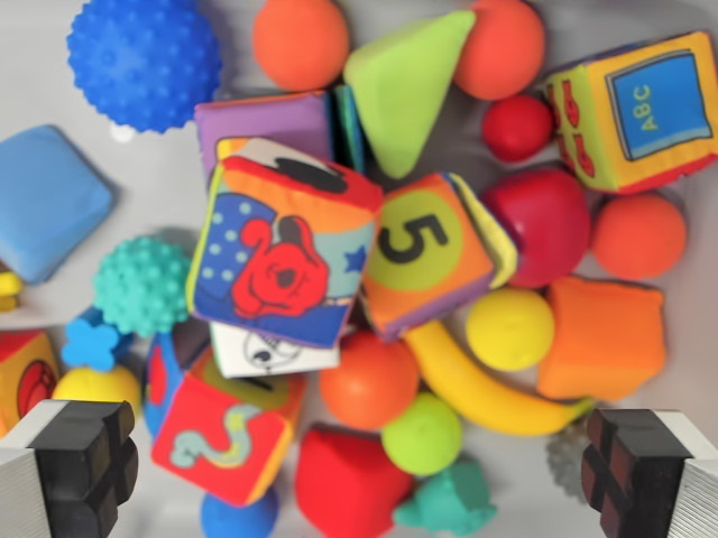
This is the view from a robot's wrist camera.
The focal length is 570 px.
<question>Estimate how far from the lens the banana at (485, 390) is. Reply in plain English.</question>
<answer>From the lens, the banana at (485, 390) is about 430 millimeters away.</answer>
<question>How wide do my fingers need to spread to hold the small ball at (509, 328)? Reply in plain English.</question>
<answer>The real-world width of the small ball at (509, 328) is close to 62 millimeters.</answer>
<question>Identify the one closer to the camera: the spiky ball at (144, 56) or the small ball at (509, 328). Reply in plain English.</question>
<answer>Between the small ball at (509, 328) and the spiky ball at (144, 56), the nearer to the camera turns out to be the spiky ball.</answer>
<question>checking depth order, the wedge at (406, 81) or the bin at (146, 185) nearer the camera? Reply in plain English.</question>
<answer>Depth-wise, of the wedge at (406, 81) and the bin at (146, 185), the nearer is the wedge.</answer>
